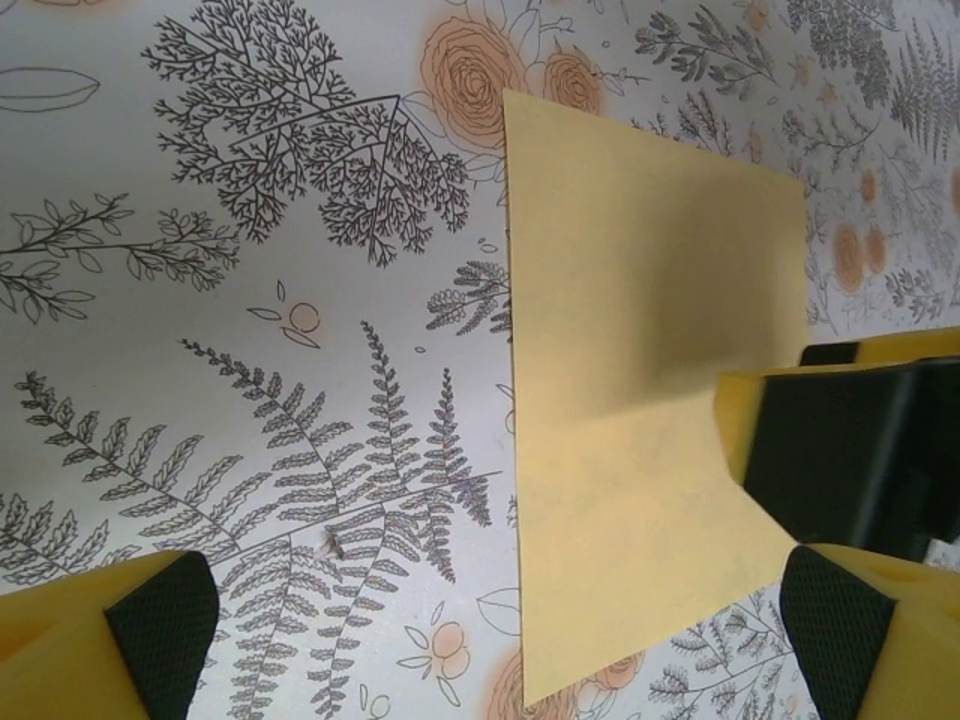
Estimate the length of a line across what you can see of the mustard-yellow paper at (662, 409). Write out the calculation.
Actual span ≈ 19.6 cm
Edges: (654, 135), (669, 635)
Span in pixels = √((669 - 654)² + (635 - 135)²) = 500 px
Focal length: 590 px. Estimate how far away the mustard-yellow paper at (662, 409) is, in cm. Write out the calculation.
Depth = focal length · actual span / span in pixels = 590 · 19.6 / 500 = 23.1 cm
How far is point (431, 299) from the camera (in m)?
0.166
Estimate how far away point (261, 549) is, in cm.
13.7
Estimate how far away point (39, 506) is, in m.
0.113
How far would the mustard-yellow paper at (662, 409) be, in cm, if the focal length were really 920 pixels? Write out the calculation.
Depth = focal length · actual span / span in pixels = 920 · 19.6 / 500 = 36.1 cm
